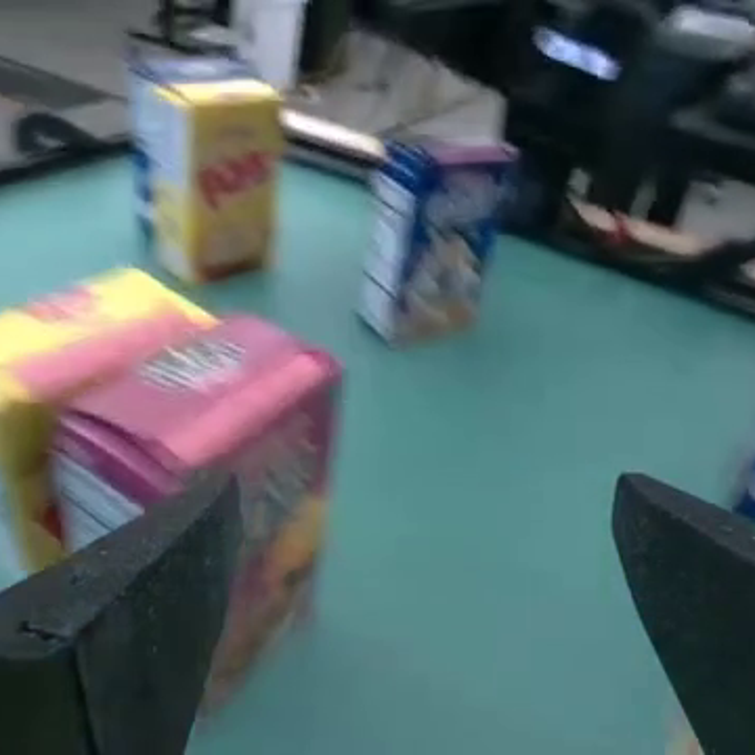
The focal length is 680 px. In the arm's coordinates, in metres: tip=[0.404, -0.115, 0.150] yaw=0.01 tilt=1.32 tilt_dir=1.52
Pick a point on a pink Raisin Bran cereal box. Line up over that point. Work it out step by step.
Pink Raisin Bran cereal box: at (221, 405)
Spot straight below the gripper: below the image
Offset right in the image: about -0.041 m
Offset up in the image: about 0.061 m
Image right, in the arm's axes = (cos(yaw), sin(yaw)) = (cos(0.01), sin(0.01)) = (1.000, 0.010)
Image up, in the arm's axes = (-sin(yaw), cos(yaw)) = (-0.010, 1.000)
Move = offset right * image right + offset up * image up = -0.041 * (1.000, 0.010) + 0.061 * (-0.010, 1.000) = (-0.042, 0.061) m
Goal = tip + move = (0.404, -0.115) + (-0.042, 0.061) = (0.362, -0.054) m
Distance to move = sqrt((-0.042)^2 + 0.061^2) = 0.074 m
Lined up before the move (within 0.02 m)? 0.074 >= 0.02, so no
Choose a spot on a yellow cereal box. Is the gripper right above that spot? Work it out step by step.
Yellow cereal box: at (202, 103)
Spot straight below the gripper: below the image
Offset right in the image: about -0.103 m
Offset up in the image: about 0.342 m
Image right, in the arm's axes = (cos(yaw), sin(yaw)) = (cos(0.01), sin(0.01)) = (1.000, 0.010)
Image up, in the arm's axes = (-sin(yaw), cos(yaw)) = (-0.010, 1.000)
Move = offset right * image right + offset up * image up = -0.103 * (1.000, 0.010) + 0.342 * (-0.010, 1.000) = (-0.106, 0.341) m
Goal = tip + move = (0.404, -0.115) + (-0.106, 0.341) = (0.298, 0.226) m
Distance to move = sqrt((-0.106)^2 + 0.341^2) = 0.357 m
Lined up (within 0.02 m)? 0.357 >= 0.02, so no
